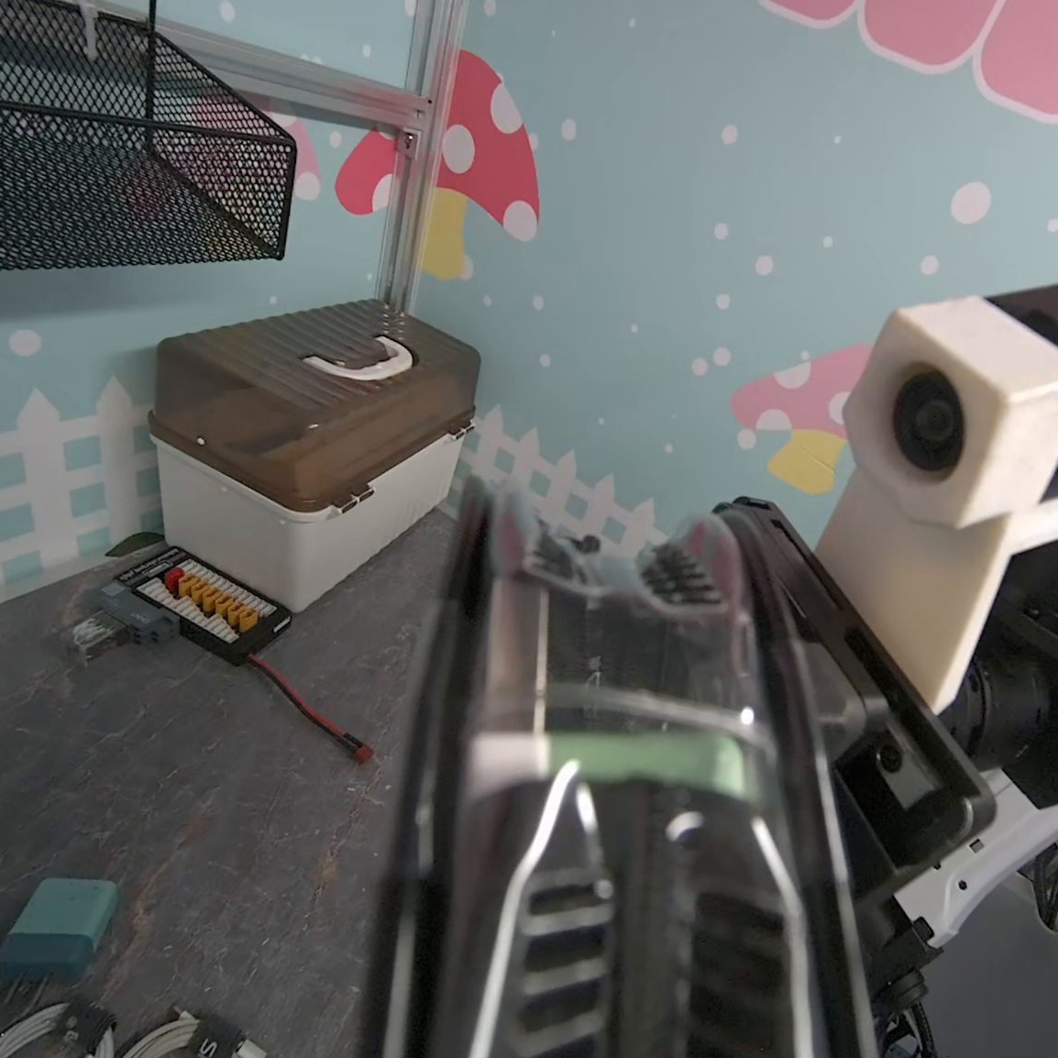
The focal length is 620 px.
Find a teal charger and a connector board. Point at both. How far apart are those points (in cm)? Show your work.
Teal charger: pixel (50, 942), depth ≈ 36.0 cm
Connector board: pixel (234, 621), depth ≈ 58.3 cm
Difference across the image ≈ 15.0 cm
Depth difference = 58.3 - 36.0 = 22.3 cm
Total distance = √(difference across the image² + depth difference²) = √(15.0² + 22.3²) = 26.9 cm
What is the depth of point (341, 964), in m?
0.425
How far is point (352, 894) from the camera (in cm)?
45.9
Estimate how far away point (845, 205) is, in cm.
58.7
